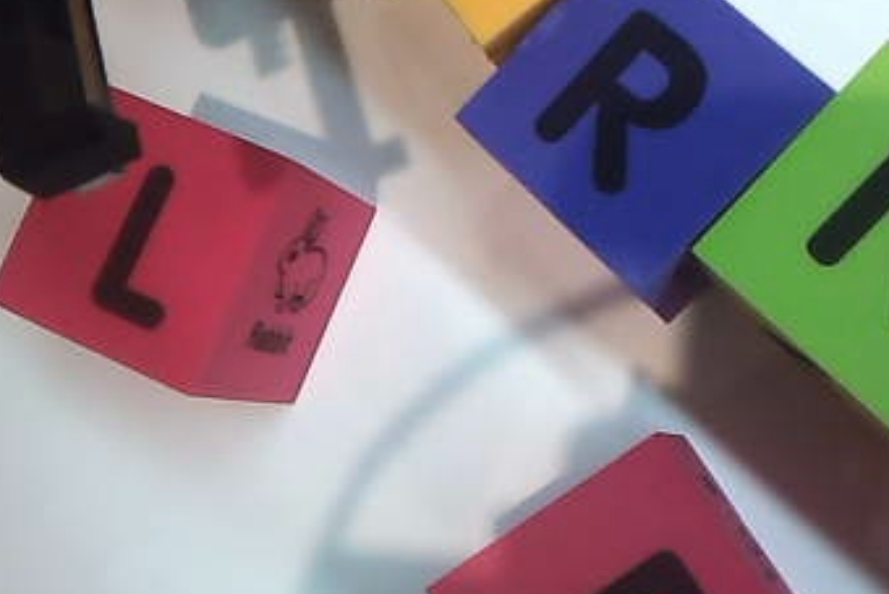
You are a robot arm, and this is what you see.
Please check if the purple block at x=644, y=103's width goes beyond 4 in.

No.

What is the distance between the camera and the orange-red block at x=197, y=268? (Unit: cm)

The distance from the camera to the orange-red block at x=197, y=268 is 23.4 cm.

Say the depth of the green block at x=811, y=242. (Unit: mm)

The range from the camera to the green block at x=811, y=242 is 205 mm.

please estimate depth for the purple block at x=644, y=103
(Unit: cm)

The purple block at x=644, y=103 is at a depth of 21.7 cm.

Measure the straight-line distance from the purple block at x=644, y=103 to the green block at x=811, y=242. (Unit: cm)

The actual distance between the purple block at x=644, y=103 and the green block at x=811, y=242 is close to 3.9 cm.

